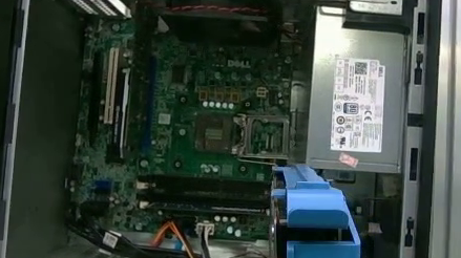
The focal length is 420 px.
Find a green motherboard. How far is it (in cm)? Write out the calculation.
Position in the image: (183, 123)
Endpoints: (78, 120), (290, 141)
Apparent span = √((290 - 78)² + (141 - 120)²) = 213 px
True span ≈ 24.5 cm
Distance = focal length × true span / apparent span = 420 × 24.5 / 213 = 48.3 cm
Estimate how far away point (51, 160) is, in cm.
41.7
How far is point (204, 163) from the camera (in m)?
0.48
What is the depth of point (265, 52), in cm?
48.9
